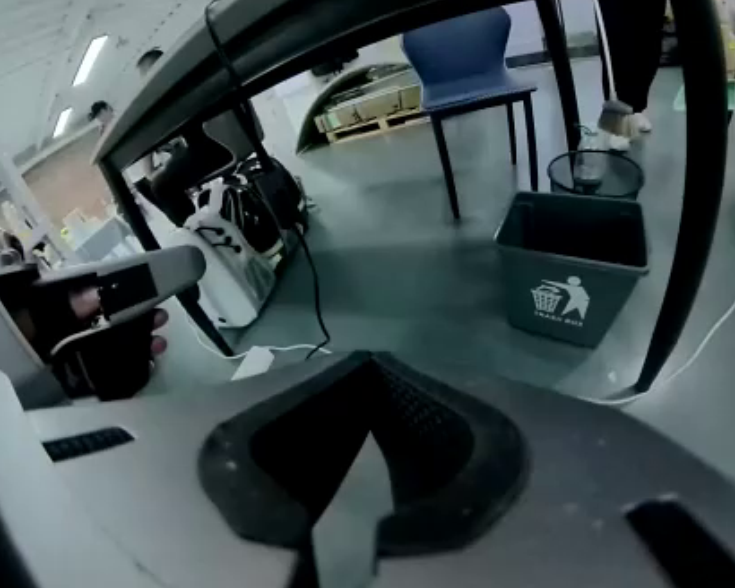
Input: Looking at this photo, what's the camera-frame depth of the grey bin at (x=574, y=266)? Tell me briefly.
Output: The depth is 37.5 cm.
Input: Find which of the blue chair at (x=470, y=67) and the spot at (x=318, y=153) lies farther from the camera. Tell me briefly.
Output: That's the spot at (x=318, y=153).
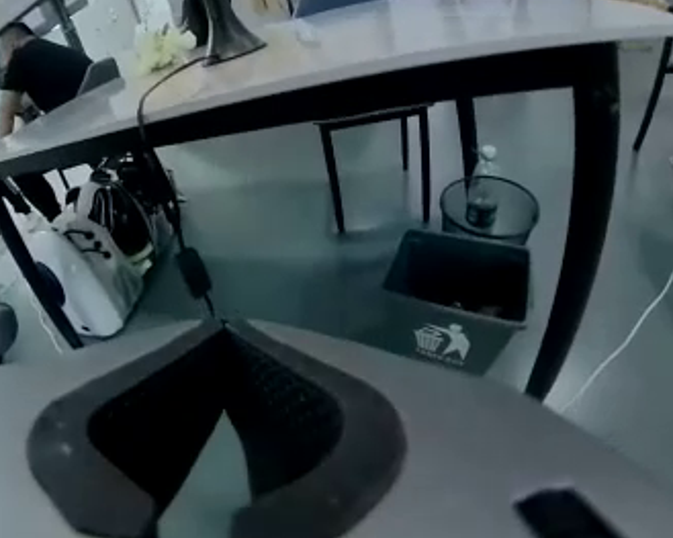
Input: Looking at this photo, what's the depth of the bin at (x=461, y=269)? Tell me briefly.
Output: The depth is 71.8 cm.
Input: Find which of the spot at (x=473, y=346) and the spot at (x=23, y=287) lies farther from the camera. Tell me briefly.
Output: That's the spot at (x=23, y=287).
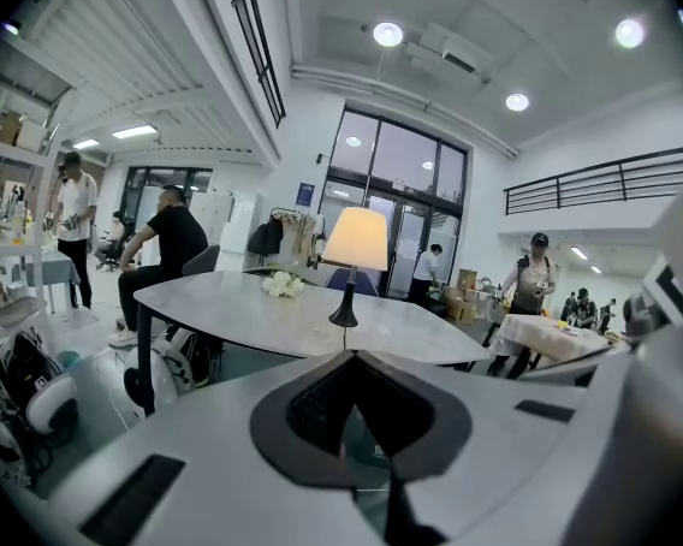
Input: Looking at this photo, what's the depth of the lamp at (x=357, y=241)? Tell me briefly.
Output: The depth is 49.5 cm.
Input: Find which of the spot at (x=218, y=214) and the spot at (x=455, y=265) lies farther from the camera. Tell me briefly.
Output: That's the spot at (x=455, y=265).
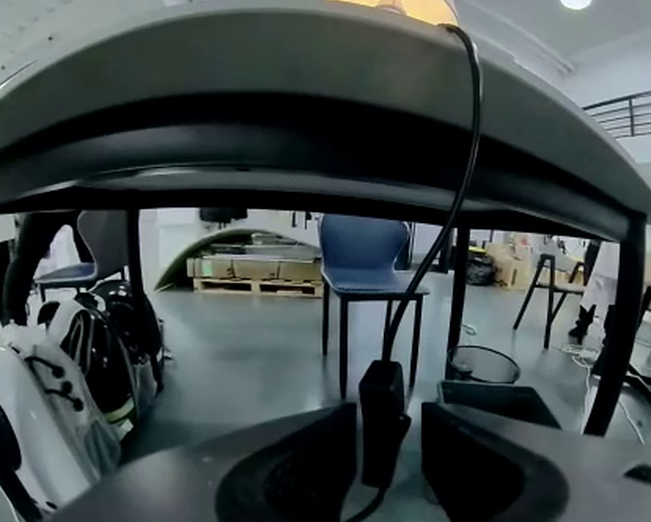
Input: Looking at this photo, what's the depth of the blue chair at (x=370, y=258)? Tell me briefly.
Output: The depth is 113.4 cm.
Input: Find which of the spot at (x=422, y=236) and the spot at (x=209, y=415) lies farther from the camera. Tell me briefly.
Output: That's the spot at (x=422, y=236).
